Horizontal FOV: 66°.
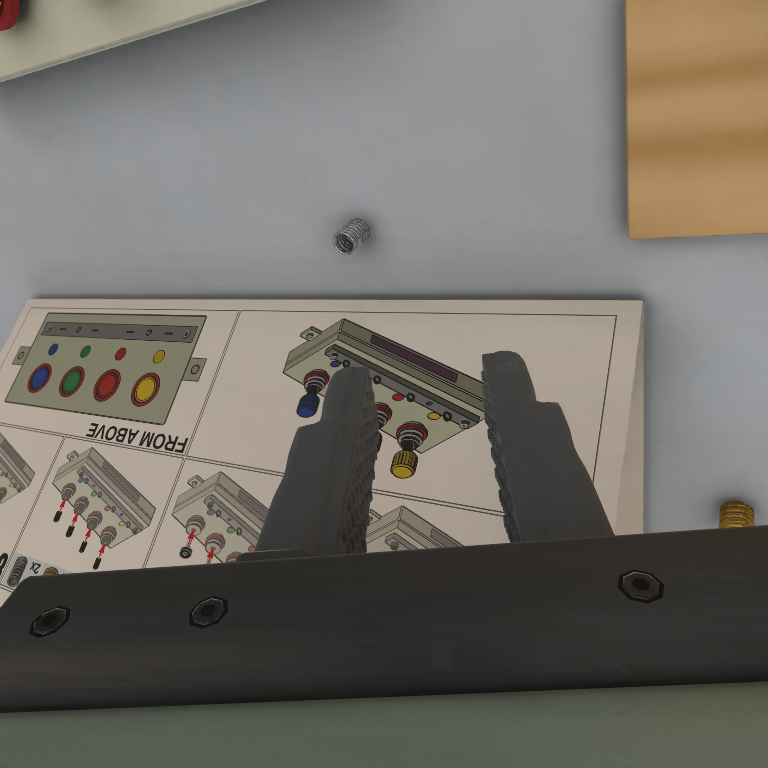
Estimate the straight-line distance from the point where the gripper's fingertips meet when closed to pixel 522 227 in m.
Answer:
0.117

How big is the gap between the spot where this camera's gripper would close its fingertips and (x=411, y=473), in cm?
9.5

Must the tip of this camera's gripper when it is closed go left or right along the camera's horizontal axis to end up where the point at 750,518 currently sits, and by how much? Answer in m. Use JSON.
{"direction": "right", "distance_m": 0.158}

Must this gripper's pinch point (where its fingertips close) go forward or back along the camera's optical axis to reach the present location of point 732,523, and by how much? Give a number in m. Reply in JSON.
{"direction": "forward", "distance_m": 0.110}

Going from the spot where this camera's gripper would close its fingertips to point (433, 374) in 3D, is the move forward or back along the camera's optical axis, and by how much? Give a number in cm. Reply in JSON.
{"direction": "forward", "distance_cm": 10.3}

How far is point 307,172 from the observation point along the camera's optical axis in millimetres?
277

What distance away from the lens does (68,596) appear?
78 mm

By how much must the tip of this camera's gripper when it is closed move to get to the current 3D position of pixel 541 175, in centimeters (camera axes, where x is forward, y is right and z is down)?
(6.9, 4.9, -8.3)

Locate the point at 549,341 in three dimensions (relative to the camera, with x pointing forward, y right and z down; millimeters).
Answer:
(249, 69, -18)

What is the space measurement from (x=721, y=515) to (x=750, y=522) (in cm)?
1.2

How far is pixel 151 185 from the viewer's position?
325 mm

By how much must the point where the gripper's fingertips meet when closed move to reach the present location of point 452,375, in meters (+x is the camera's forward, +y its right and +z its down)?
(0.099, 0.018, -0.006)

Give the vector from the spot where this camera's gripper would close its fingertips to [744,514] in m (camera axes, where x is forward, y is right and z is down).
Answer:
(0.113, 0.155, 0.059)

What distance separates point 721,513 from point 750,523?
13 mm

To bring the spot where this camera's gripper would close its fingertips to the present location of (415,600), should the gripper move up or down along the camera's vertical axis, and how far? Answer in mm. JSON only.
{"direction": "down", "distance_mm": 23}

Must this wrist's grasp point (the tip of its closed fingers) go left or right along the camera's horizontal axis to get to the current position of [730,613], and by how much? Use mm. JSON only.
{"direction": "right", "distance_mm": 24}

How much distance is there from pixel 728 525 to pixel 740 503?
14mm

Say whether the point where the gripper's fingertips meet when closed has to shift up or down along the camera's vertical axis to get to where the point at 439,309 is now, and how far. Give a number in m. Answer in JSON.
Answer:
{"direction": "up", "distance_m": 0.037}

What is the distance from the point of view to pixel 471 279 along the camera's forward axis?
274 mm

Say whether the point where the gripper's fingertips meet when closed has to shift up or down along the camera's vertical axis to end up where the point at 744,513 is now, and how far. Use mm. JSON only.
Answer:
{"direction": "down", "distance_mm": 58}
